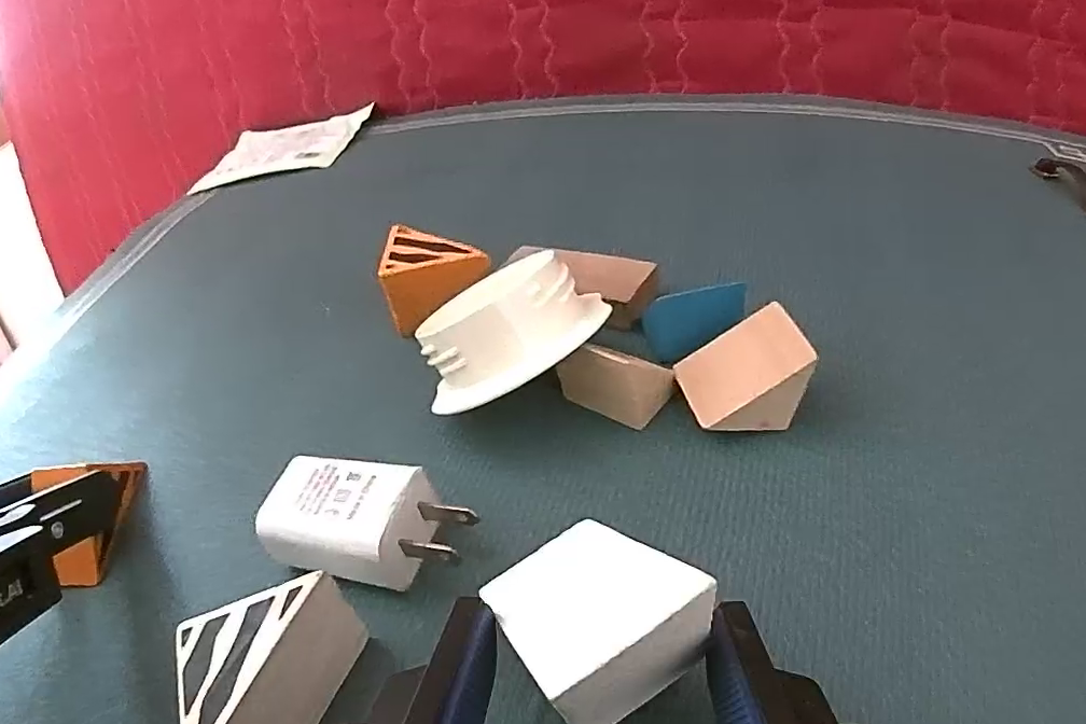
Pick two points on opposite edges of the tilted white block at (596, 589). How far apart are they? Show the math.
Real size ≈ 3.5 cm
Endpoints: (557, 535), (666, 688)
Apparent size = √((666 - 557)² + (688 - 535)²) = 188 px
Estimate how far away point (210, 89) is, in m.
0.463
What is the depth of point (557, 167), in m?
0.353
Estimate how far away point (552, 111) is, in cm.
42.6
